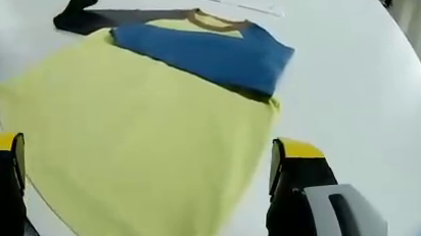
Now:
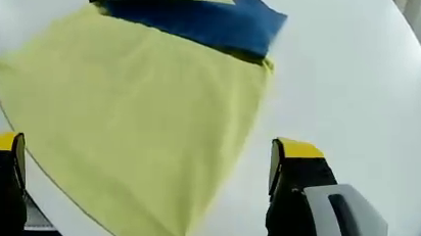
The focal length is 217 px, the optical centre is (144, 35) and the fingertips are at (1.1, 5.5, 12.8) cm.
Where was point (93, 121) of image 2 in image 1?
[97, 154]
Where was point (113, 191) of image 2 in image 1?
[117, 226]
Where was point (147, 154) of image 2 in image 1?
[151, 192]
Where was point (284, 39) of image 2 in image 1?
[291, 74]
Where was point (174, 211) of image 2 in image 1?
out of view
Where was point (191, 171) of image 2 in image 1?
[194, 212]
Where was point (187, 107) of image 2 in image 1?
[192, 147]
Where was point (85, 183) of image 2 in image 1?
[88, 217]
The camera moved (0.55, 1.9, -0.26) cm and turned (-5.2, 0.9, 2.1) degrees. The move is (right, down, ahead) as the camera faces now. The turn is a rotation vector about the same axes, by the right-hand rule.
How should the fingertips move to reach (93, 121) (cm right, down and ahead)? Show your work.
Same point in image 1: (97, 154)
Lens distortion: too large to triangulate
Depth ≈ 19.9 cm
Right of the camera ≈ -5.1 cm
Down from the camera ≈ 8.4 cm
From the fingertips = (right, down, depth) - fingertips = (-5.1, 8.4, 19.9) - (1.1, 5.5, 12.8) = (-6.2, 2.9, 7.1) cm
Between the fingers? no
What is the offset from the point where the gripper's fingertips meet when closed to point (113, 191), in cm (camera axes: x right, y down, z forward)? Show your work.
Same point in image 1: (117, 226)
Lens distortion: too large to triangulate
Depth ≈ 13.8 cm
Right of the camera ≈ -2.4 cm
Down from the camera ≈ 12.3 cm
From the fingertips = (right, down, depth) - fingertips = (-2.4, 12.3, 13.8) - (1.1, 5.5, 12.8) = (-3.5, 6.8, 1.0) cm
Between the fingers? no
